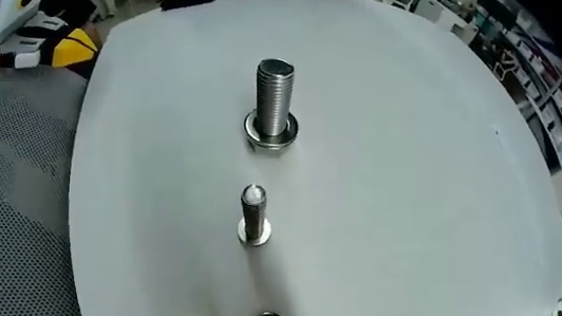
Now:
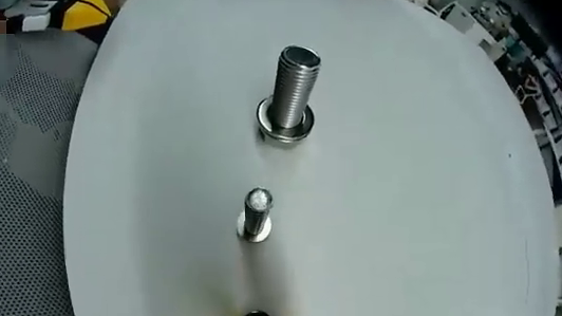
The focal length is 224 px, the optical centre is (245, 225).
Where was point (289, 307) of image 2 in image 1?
[296, 307]
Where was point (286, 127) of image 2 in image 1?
[273, 135]
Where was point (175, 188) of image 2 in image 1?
[176, 204]
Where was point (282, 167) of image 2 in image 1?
[274, 174]
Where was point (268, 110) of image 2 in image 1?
[255, 121]
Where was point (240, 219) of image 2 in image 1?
[240, 225]
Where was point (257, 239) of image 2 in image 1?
[259, 242]
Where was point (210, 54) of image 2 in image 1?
[195, 77]
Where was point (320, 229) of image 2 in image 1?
[317, 227]
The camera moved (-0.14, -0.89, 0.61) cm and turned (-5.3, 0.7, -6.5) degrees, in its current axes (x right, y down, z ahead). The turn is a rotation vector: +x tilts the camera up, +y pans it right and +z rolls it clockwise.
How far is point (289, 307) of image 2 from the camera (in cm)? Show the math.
Same point in image 1: (296, 307)
Lens distortion: too large to triangulate
Depth by eye ≈ 12.6 cm
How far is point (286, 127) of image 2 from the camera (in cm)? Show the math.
Same point in image 1: (273, 135)
Lens distortion: too large to triangulate
Depth by eye ≈ 12.7 cm
